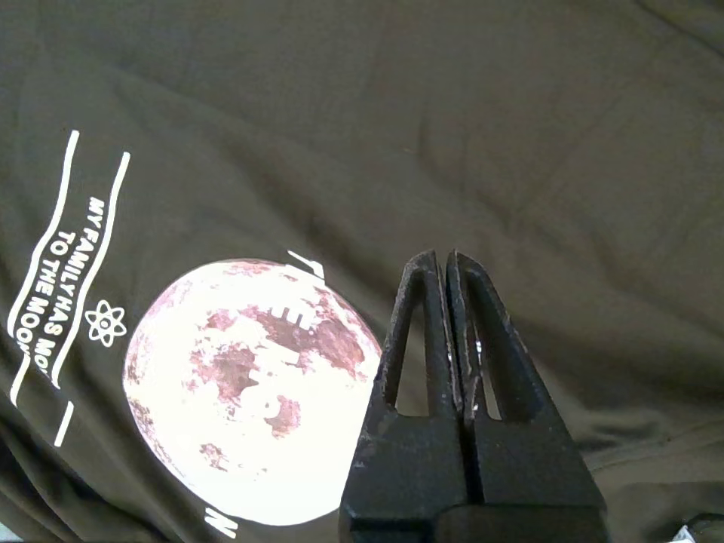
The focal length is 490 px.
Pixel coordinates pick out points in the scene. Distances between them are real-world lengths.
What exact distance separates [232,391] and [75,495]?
11.7cm

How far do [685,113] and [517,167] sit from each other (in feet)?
0.24

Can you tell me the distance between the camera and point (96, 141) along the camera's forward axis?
24.0 centimetres

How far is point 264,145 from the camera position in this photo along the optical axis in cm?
22.6

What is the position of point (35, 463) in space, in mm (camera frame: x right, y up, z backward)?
(-179, -106, -280)

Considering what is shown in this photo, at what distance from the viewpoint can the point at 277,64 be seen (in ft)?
0.72

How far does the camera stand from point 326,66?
216mm

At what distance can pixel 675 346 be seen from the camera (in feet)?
0.67

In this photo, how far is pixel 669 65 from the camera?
7.48 inches

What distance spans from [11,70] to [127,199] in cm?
7.9

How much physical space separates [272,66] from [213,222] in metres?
0.08

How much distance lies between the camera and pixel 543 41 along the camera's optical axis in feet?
0.65

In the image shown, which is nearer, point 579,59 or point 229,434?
point 579,59

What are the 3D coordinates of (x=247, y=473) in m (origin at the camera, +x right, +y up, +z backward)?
(-0.059, -0.105, -0.257)

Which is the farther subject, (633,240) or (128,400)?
(128,400)

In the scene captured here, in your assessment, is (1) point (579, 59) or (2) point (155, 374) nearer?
(1) point (579, 59)

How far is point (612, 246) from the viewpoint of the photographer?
205 millimetres

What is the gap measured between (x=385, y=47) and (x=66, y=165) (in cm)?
16.3

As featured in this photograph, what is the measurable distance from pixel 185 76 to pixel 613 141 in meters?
0.19

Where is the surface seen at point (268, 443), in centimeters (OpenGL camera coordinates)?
(-4.7, -8.8, -25.1)

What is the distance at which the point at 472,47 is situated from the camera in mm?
205
